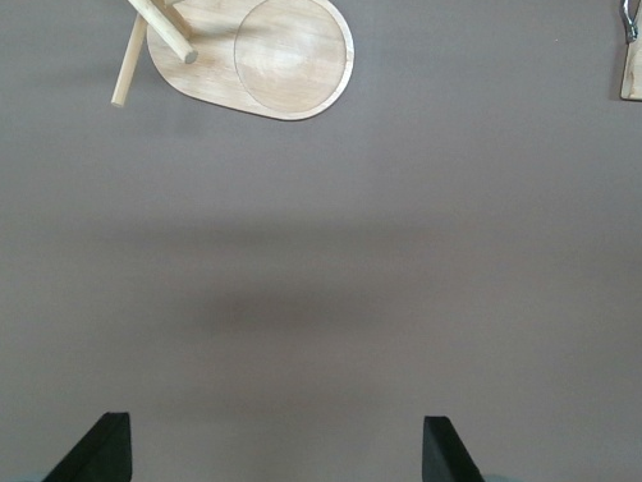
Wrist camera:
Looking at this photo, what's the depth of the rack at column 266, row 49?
20.7 inches
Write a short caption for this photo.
Wooden stand on a plain surface
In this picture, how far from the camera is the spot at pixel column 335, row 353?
24.1 inches
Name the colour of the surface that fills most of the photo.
Grey
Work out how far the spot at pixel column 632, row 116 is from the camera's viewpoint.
22.7 inches
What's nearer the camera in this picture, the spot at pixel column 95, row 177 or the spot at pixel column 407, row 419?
The spot at pixel column 95, row 177
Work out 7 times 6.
42
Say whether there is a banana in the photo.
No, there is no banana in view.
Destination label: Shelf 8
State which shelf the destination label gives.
Shelf 8
